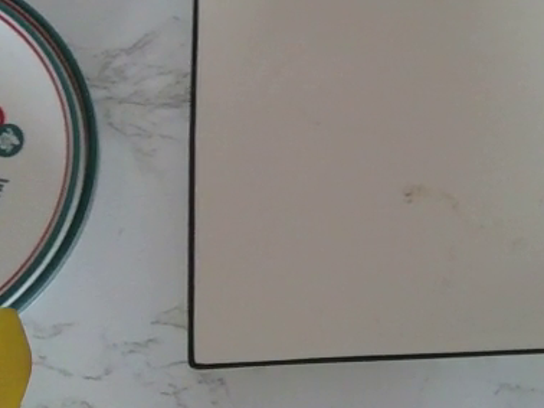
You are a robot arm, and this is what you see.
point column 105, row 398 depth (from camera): 30 cm.
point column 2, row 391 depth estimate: 9 cm.
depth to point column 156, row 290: 31 cm.
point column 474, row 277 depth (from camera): 32 cm.
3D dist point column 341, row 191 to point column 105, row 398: 17 cm.
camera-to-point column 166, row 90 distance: 32 cm.
